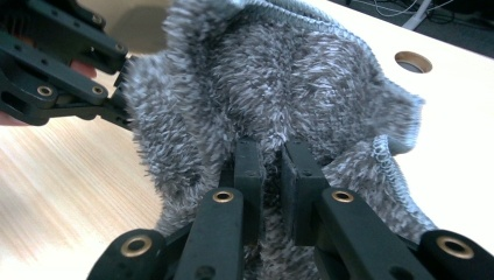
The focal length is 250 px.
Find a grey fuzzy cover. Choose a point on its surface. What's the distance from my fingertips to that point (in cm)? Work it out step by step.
Where the fingertips would meet: pixel (266, 154), depth ≈ 11.2 cm
Grey fuzzy cover: pixel (262, 74), depth ≈ 11.1 cm
Forward = object depth - fingertip depth = 11.1 - 11.2 = -0.1 cm
Right of the fingertips ≈ -0.2 cm
Down from the fingertips ≈ -3.5 cm
Straight-line distance = √(forward² + right² + down²) = √((-0.1)² + (-0.2)² + (-3.5)²) = 3.5 cm
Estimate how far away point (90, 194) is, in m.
0.214
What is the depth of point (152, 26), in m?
0.357
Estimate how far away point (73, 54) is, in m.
0.152
